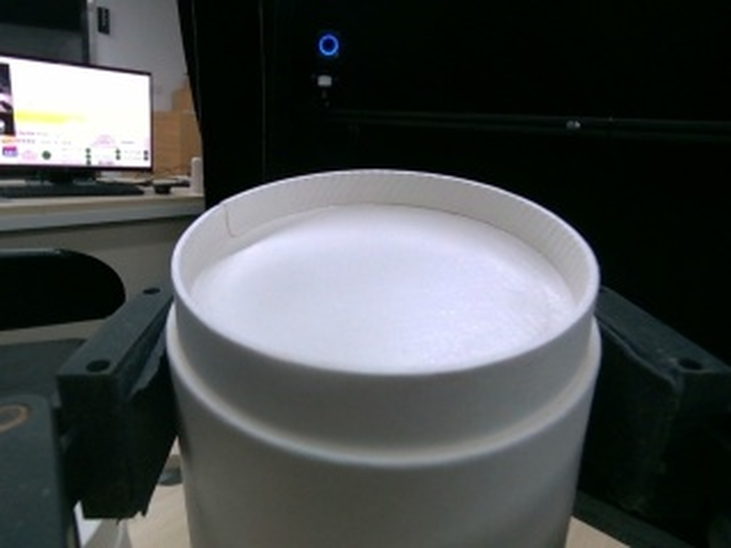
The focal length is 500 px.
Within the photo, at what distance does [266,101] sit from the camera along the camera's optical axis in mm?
1431

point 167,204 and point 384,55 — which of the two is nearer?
point 384,55

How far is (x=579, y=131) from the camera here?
106.2 centimetres

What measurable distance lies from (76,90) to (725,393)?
1947mm

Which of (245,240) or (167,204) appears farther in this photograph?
(167,204)

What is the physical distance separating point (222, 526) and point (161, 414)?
2.0cm

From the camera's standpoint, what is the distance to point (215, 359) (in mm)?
62

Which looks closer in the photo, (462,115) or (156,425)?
(156,425)

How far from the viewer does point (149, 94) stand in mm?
1754

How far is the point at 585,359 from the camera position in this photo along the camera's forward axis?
0.239ft

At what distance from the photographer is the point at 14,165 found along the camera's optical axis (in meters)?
1.530

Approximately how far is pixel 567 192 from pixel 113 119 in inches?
59.27

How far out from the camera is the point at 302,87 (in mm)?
1475

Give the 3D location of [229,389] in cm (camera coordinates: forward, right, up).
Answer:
(6.2, -1.7, -1.5)

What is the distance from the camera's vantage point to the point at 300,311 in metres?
0.080

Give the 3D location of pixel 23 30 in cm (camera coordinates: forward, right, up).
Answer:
(299.5, -220.9, 157.8)

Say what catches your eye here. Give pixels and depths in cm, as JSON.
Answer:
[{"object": "cup", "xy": [384, 343], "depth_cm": 7.4}]

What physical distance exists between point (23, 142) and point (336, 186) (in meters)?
1.852
